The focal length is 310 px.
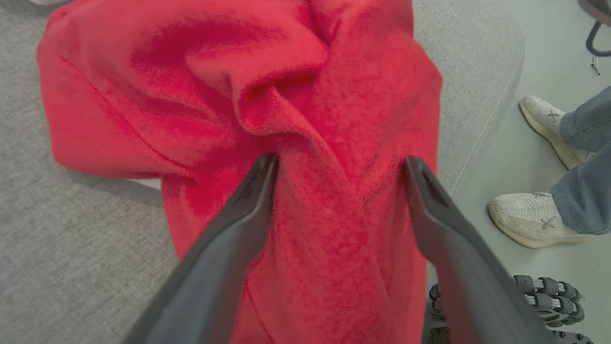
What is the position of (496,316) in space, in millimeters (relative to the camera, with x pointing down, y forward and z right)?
(29, 60, 38)

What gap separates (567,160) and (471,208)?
0.356 meters

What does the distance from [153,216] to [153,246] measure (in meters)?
0.012

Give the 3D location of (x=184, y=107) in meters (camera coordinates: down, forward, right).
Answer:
(-0.024, 0.115, -0.044)

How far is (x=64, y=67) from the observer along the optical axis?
0.124m

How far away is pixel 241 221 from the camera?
82 mm

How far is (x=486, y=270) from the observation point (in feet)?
0.220

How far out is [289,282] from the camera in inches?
4.11

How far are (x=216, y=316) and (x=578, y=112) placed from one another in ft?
3.011

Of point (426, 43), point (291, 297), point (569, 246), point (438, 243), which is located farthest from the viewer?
point (569, 246)

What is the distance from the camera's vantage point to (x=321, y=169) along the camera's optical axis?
10.0 centimetres

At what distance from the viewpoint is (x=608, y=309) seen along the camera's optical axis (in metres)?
0.615

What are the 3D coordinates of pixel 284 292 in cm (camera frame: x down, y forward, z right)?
(4.0, 10.6, -0.7)

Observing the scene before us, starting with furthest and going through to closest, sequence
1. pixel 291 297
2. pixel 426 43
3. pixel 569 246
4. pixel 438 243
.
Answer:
pixel 569 246, pixel 426 43, pixel 291 297, pixel 438 243

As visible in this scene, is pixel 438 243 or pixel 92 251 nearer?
pixel 438 243

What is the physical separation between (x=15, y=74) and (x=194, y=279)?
0.442 feet

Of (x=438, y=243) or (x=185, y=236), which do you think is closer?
(x=438, y=243)

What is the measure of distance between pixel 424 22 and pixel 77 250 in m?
0.298

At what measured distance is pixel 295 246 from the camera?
0.340 ft

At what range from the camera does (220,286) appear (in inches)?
2.79

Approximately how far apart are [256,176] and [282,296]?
4.2 cm

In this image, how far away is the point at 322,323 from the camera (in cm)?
10.2

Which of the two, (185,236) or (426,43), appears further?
(426,43)
